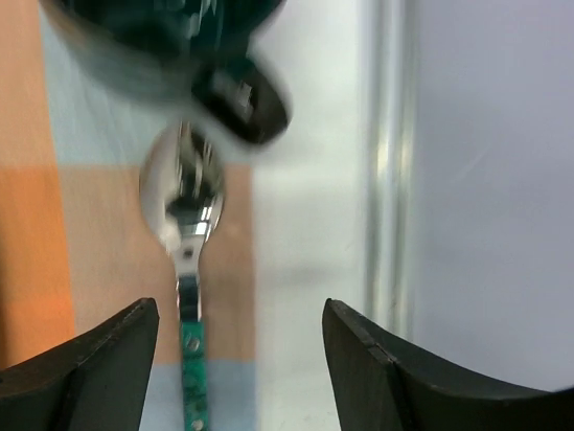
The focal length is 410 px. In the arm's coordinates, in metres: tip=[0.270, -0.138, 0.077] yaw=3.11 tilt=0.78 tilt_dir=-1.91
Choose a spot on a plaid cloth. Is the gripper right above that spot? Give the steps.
Plaid cloth: at (40, 149)
Where the gripper would land: (201, 274)
Offset right in the image: about -0.076 m
Offset up in the image: about 0.064 m
Image right, in the arm's axes = (cos(yaw), sin(yaw)) = (cos(3.11), sin(3.11)) = (-1.000, 0.032)
Image up, in the arm's axes = (-sin(yaw), cos(yaw)) = (-0.032, -1.000)
Move = offset right * image right + offset up * image up = -0.076 * (-1.000, 0.032) + 0.064 * (-0.032, -1.000) = (0.074, -0.066) m
New position = tip + move = (0.270, -0.138) + (0.074, -0.066) = (0.344, -0.204) m
Length of the move = sqrt(0.074^2 + (-0.066)^2) = 0.099 m
Lined up (within 0.02 m)? 0.099 >= 0.02, so no
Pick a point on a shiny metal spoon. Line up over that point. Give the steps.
Shiny metal spoon: at (182, 196)
Where the gripper would land: (201, 274)
Offset right in the image: about -0.009 m
Offset up in the image: about 0.041 m
Image right, in the arm's axes = (cos(yaw), sin(yaw)) = (cos(3.11), sin(3.11)) = (-1.000, 0.032)
Image up, in the arm's axes = (-sin(yaw), cos(yaw)) = (-0.032, -1.000)
Move = offset right * image right + offset up * image up = -0.009 * (-1.000, 0.032) + 0.041 * (-0.032, -1.000) = (0.008, -0.041) m
New position = tip + move = (0.270, -0.138) + (0.008, -0.041) = (0.278, -0.179) m
Length of the move = sqrt(0.008^2 + (-0.041)^2) = 0.042 m
Lined up before moving (within 0.02 m)? 0.042 >= 0.02, so no
